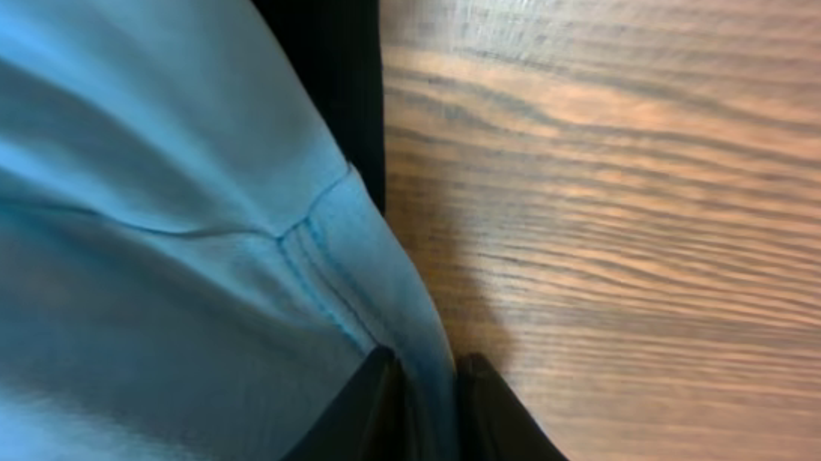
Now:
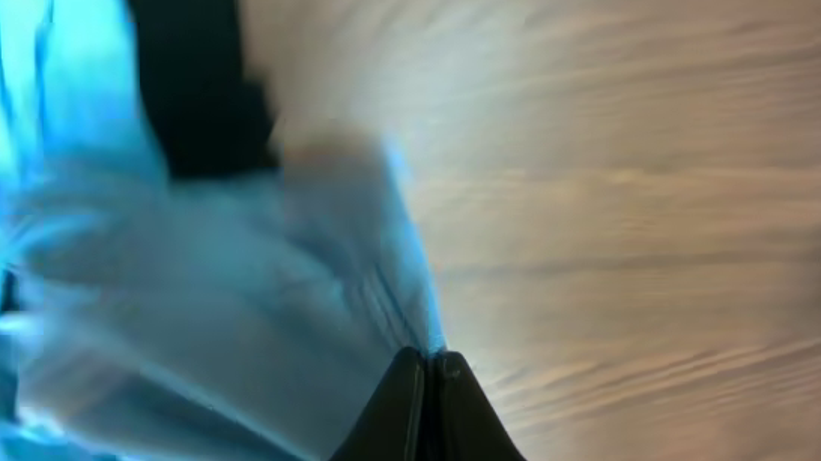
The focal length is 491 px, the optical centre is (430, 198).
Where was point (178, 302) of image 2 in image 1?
[72, 293]
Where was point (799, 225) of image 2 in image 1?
out of view
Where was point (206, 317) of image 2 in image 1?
[141, 333]
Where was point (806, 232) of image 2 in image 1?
out of view
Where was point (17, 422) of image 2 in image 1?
out of view
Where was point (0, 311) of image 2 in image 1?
out of view
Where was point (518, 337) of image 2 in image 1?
[773, 448]
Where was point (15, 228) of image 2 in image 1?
out of view
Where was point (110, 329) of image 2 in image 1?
out of view
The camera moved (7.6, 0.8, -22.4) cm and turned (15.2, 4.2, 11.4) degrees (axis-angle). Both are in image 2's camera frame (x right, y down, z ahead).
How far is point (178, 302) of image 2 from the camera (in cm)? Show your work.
In image 1: (72, 293)
Lens distortion: small
Corrected for the turn = (72, 293) rotated by (-15.2, -4.2, -11.4) degrees = (11, 540)
Parallax in y = 540 - 302 = 238 px
Pixels from centre = 540 - 198 = 342 px
Depth = (focal length × move down - pixels from centre × move ahead) / parallax = (491 × 0.8 - 342 × (-22.4)) / 238 = (392.8 - (-7660.8)) / 238 = 8053.6 / 238 = 33.8 cm
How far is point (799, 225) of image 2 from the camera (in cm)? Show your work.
In image 1: out of view, so can't triangulate
Estimated depth ≈ 43.6 cm
